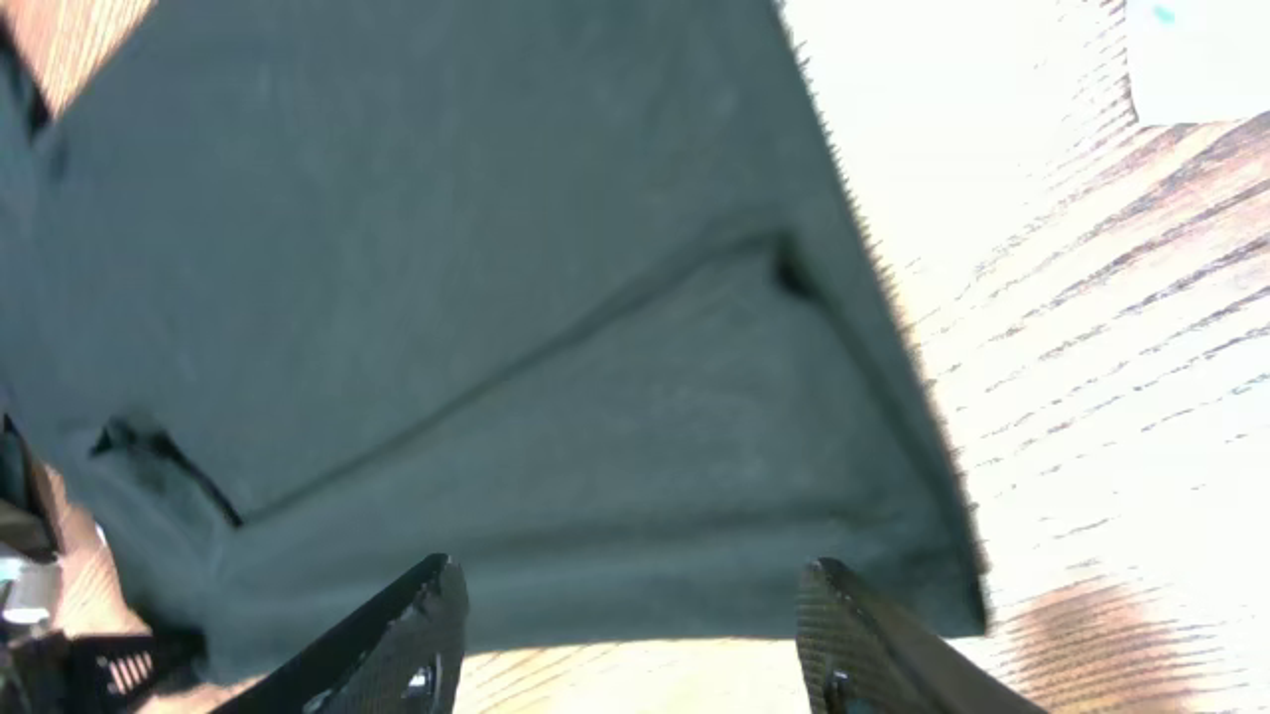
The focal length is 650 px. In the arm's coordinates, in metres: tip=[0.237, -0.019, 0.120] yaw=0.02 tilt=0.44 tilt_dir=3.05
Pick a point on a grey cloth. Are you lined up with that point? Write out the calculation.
Grey cloth: pixel (443, 300)
Spot straight below the gripper: (805, 324)
Gap right in the image ≈ -0.149 m
Gap up in the image ≈ -0.012 m (measured parallel to the ground, though from here the point appears above the landing spot)
Image right, in the arm's axes = (cos(yaw), sin(yaw)) = (cos(0.02), sin(0.02)) = (1.000, 0.020)
Image up, in the arm's axes = (-sin(yaw), cos(yaw)) = (-0.020, 1.000)
Move = gap right × image right + gap up × image up = -0.149 × (1.000, 0.020) + (-0.012) × (-0.020, 1.000) = (-0.149, -0.015) m
Target = tip + move = (0.237, -0.019) + (-0.149, -0.015) = (0.088, -0.034) m
Distance to move = √((-0.149)² + (-0.015)²) = 0.150 m
Lined up (within 0.02 m)? 0.150 ≥ 0.02, so no
